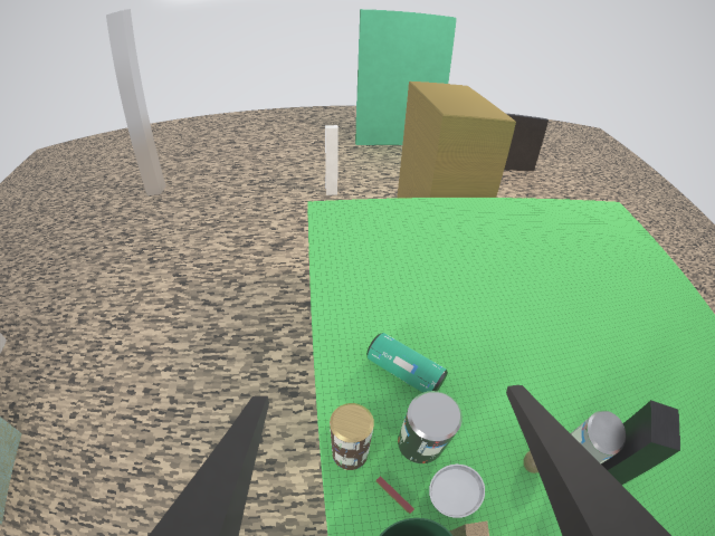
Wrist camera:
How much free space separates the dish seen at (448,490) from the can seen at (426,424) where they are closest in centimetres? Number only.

1.8

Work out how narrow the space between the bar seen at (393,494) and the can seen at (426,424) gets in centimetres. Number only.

4.9

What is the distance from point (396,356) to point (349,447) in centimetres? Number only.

20.1

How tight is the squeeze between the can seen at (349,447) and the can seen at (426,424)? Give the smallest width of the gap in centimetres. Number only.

4.7

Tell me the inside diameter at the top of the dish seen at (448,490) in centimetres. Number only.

8.0

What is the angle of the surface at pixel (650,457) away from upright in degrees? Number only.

0

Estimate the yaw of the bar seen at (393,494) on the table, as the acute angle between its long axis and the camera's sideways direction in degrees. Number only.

49

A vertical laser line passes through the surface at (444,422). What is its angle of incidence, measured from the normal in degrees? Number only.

0

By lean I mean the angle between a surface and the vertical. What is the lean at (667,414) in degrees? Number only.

90

